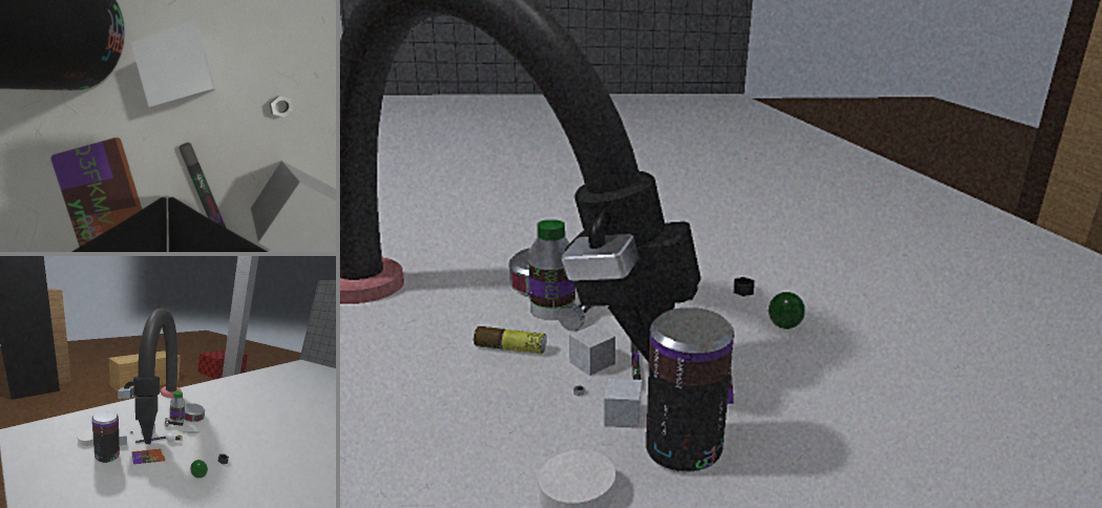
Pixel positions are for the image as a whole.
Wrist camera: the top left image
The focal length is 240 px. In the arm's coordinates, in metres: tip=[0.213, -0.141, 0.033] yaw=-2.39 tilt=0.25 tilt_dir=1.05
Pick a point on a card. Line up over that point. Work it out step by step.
Card: at (96, 187)
Going straight down, the gripper lands at: (169, 204)
Gap right in the picture ≈ -0.049 m
Gap up in the picture ≈ 0.008 m
Picture right, in the arm's axes = (cos(yaw), sin(yaw)) = (cos(-2.39), sin(-2.39)) = (-0.731, -0.683)
Picture up, in the arm's axes = (-sin(yaw), cos(yaw)) = (0.683, -0.731)
Move = gap right * picture right + gap up * picture up = -0.049 * (-0.731, -0.683) + 0.008 * (0.683, -0.731) = (0.041, 0.028) m
Goal = tip + move = (0.213, -0.141) + (0.041, 0.028) = (0.254, -0.113) m
Length of the move = sqrt(0.041^2 + 0.028^2) = 0.050 m
Lined up to begin with (within 0.02 m)? 0.050 >= 0.02, so no
